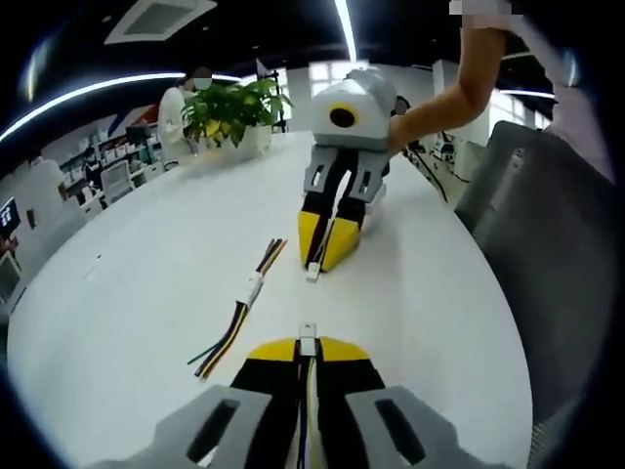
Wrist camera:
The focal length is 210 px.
Question: Distance of the point at (323, 193) from the lens?
Options: 96 mm | 403 mm | 47 mm | 196 mm
Answer: 196 mm

Question: Which sits in front relative to the camera, the point at (380, 137) or the point at (419, 347)?
Options: the point at (380, 137) | the point at (419, 347)
Answer: the point at (419, 347)

Question: Tell me how much more distant the point at (436, 149) is than the point at (149, 156).
Options: 166 mm | 640 mm | 326 mm
Answer: 640 mm

Question: What's the depth to the point at (254, 133)?
Options: 595 mm | 272 mm | 57 mm | 124 mm
Answer: 595 mm

Question: Please determine how far apart the point at (419, 347) and the point at (323, 193) are.
Options: 157 mm | 595 mm | 306 mm
Answer: 157 mm

Question: Please estimate how far the point at (149, 156) lies from the point at (380, 137).
Options: 2161 mm | 1087 mm | 8544 mm | 4297 mm
Answer: 4297 mm

Question: Where along the depth axis is the point at (413, 177), counting from the camera?
Options: 393 mm | 233 mm
Answer: 393 mm

Question: I'm wondering how far the point at (254, 133) is from the point at (436, 149).
Options: 4219 mm | 6333 mm
Answer: 4219 mm

